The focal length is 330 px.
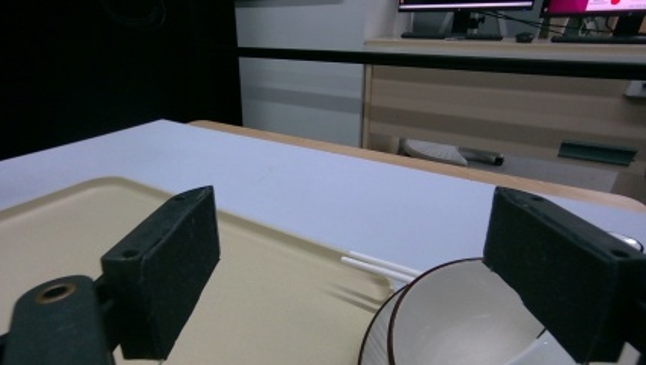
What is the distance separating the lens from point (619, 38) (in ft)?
3.788

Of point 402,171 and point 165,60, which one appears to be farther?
point 165,60

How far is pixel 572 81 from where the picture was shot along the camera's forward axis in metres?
1.109

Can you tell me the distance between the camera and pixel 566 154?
1.206 meters

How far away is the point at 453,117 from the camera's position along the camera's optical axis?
1.358 metres

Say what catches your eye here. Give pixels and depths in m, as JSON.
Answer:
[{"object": "tray", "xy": [75, 221], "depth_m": 0.327}, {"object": "bowl", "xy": [457, 320], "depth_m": 0.160}]

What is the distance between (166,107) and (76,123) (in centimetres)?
33.6

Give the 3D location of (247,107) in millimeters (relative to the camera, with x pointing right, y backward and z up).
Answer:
(-416, -1843, 418)

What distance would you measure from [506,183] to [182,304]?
473 mm

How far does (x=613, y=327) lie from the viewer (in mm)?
64

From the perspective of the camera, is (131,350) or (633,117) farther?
(633,117)

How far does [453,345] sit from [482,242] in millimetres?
166

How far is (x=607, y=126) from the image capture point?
1110 mm

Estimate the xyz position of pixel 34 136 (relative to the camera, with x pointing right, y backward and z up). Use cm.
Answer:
(-81.2, -92.6, 13.0)

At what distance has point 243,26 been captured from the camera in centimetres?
164.0

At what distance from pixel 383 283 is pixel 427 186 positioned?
19.4 centimetres

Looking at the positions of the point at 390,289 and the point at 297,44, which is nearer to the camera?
the point at 390,289

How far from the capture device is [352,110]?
153.9cm
